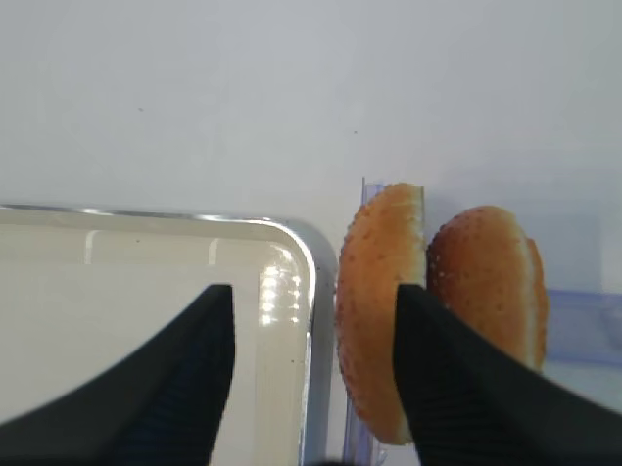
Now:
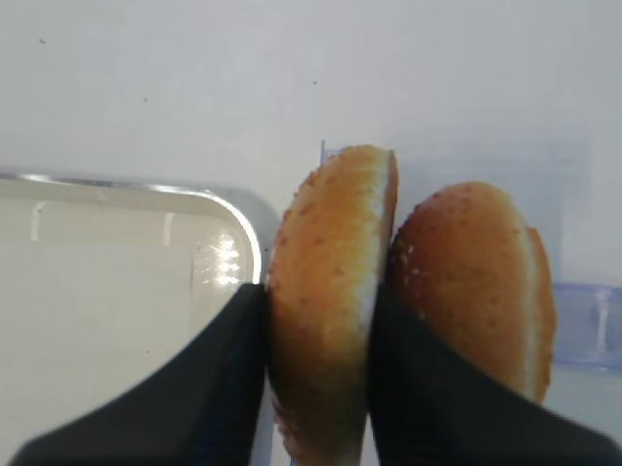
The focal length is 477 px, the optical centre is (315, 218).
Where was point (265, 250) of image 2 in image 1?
[318, 268]
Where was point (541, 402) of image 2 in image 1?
[540, 370]
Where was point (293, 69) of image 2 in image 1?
[337, 120]
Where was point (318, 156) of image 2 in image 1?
[361, 190]
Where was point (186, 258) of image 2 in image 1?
[253, 276]
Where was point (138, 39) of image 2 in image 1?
[213, 101]
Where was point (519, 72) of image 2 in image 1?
[526, 115]
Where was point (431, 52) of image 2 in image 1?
[451, 101]
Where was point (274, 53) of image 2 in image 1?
[322, 108]
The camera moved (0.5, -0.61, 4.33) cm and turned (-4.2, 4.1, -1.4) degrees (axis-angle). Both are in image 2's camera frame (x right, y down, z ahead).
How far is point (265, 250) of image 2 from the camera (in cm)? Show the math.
Match in image 1: (318, 268)
Lens distortion: small
Corrected for the turn = (318, 268) rotated by (4.2, -4.1, 1.4) degrees = (283, 233)
Parallax in x = 283 - 265 = 18 px
Pixels from centre = 283 - 315 = -32 px
Depth = (focal length × move right - pixels from centre × move ahead) / parallax = (477 × 0.5 - (-32) × 4.33) / 18 = (238.5 - (-138.56)) / 18 = 377.06 / 18 = 20.9 cm
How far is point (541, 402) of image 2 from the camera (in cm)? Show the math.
Match in image 1: (540, 370)
Lens distortion: small
Corrected for the turn = (540, 370) rotated by (4.2, -4.1, 1.4) degrees = (492, 333)
Parallax in y = 333 - 402 = -69 px
Pixels from centre = 333 - 218 = 115 px
Depth = (focal length × move down - pixels from centre × move ahead) / parallax = (477 × (-0.61) - 115 × 4.33) / (-69) = (-290.97 - 497.95) / (-69) = -788.92 / (-69) = 11.4 cm
